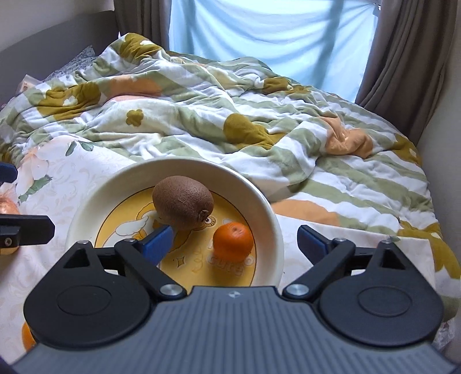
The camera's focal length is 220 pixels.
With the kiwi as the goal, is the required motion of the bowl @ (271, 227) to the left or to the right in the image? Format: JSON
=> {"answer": "left"}
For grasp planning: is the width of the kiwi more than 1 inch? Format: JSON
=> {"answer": true}
